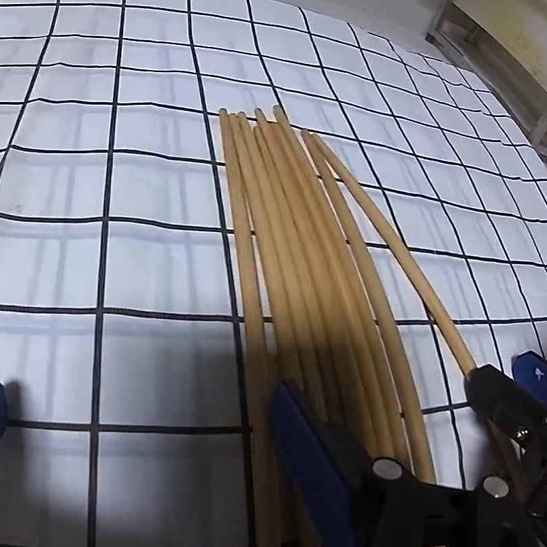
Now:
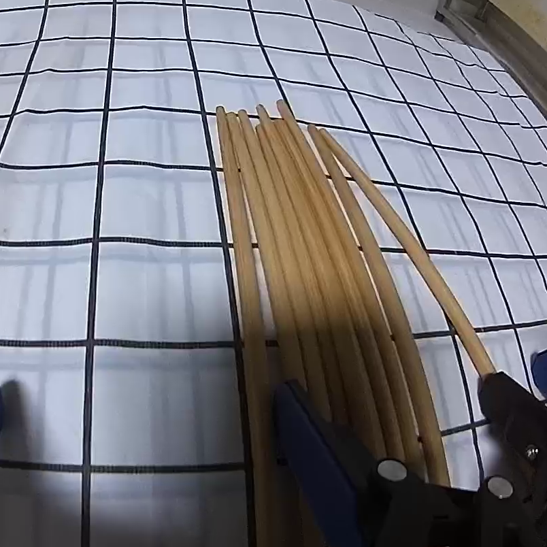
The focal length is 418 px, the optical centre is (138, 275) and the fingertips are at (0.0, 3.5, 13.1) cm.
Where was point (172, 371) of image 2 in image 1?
[175, 339]
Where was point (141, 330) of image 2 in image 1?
[148, 302]
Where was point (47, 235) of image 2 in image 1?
[59, 212]
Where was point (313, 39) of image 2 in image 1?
[309, 52]
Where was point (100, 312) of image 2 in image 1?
[109, 284]
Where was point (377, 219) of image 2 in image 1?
[363, 218]
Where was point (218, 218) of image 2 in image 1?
[218, 206]
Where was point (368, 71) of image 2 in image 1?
[359, 85]
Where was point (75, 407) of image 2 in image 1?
[84, 371]
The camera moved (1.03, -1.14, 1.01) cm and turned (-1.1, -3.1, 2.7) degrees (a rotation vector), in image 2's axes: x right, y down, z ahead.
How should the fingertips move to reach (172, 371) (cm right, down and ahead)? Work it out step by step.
In image 1: (175, 339)
Lens distortion: small
With the camera's turn undone = (175, 339) rotated by (1.1, 3.1, -2.7) degrees = (201, 329)
Parallax in y = 329 - 371 = -42 px
Pixels from centre = 329 - 275 = 54 px
Depth = (focal length × move down - pixels from centre × move ahead) / parallax = (418 × (-1.14) - 54 × 1.01) / (-42) = (-476.52 - 54.54) / (-42) = -531.06 / (-42) = 12.6 cm
Right of the camera = (x - centre x) × depth / focal length = (172 - 138) × 12.6 / 418 = 1.0 cm
Down from the camera = (y - centre y) × depth / focal length = (371 - 275) × 12.6 / 418 = 2.9 cm
Offset = (right, down, depth) - fingertips = (1.0, 2.9, 12.6) - (0.0, 3.5, 13.1) = (1.0, -0.6, -0.5) cm
Would the fingertips close on that exact spot? yes
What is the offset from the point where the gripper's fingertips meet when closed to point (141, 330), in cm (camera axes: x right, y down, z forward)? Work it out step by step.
In image 1: (148, 302)
Lens distortion: small
With the camera's turn undone = (148, 302) rotated by (1.1, 3.1, -2.7) degrees = (172, 293)
Parallax in y = 293 - 330 = -37 px
Pixels from centre = 293 - 275 = 18 px
Depth = (focal length × move down - pixels from centre × move ahead) / parallax = (418 × (-1.14) - 18 × 1.01) / (-37) = (-476.52 - 18.18) / (-37) = -494.7 / (-37) = 13.4 cm
Right of the camera = (x - centre x) × depth / focal length = (141 - 138) × 13.4 / 418 = 0.1 cm
Down from the camera = (y - centre y) × depth / focal length = (330 - 275) × 13.4 / 418 = 1.8 cm
Offset = (right, down, depth) - fingertips = (0.1, 1.8, 13.4) - (0.0, 3.5, 13.1) = (0.1, -1.7, 0.3) cm
Would the fingertips close on that exact spot? maybe
